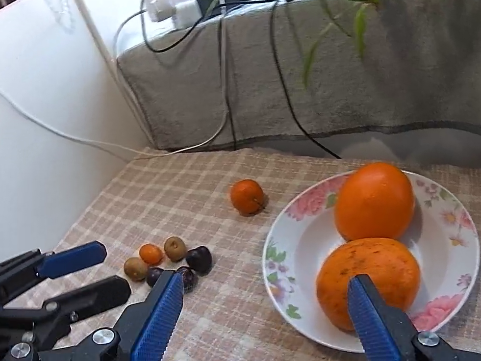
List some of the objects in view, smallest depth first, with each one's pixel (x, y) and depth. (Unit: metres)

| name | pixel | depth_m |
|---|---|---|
| large orange fruit | [394, 271] | 0.161 |
| large orange fruit | [377, 200] | 0.218 |
| white floral plate | [442, 235] | 0.221 |
| dark round fruit | [189, 278] | 0.287 |
| dark round fruit | [199, 259] | 0.292 |
| dark round fruit | [154, 273] | 0.300 |
| brown round fruit | [174, 247] | 0.321 |
| brown round fruit | [152, 254] | 0.328 |
| brown round fruit | [247, 196] | 0.329 |

